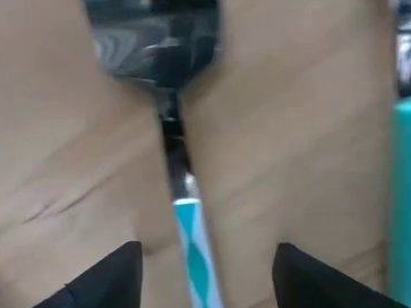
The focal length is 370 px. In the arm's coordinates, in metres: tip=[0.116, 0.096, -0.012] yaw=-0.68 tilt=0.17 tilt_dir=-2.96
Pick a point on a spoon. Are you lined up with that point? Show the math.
Spoon: at (175, 126)
Where the gripper would land: (212, 261)
Gap right in the image ≈ -0.010 m
Gap up in the image ≈ 0.042 m
Image right, in the arm's axes = (cos(yaw), sin(yaw)) = (cos(-0.68), sin(-0.68)) = (0.778, -0.629)
Image up, in the arm's axes = (-sin(yaw), cos(yaw)) = (0.629, 0.778)
Move = gap right × image right + gap up × image up = -0.010 × (0.778, -0.629) + 0.042 × (0.629, 0.778) = (0.019, 0.039) m
New position = tip + move = (0.116, 0.096) + (0.019, 0.039) = (0.135, 0.135) m
Distance to move = √(0.019² + 0.039²) = 0.043 m
Lined up (within 0.02 m)? 0.043 ≥ 0.02, so no
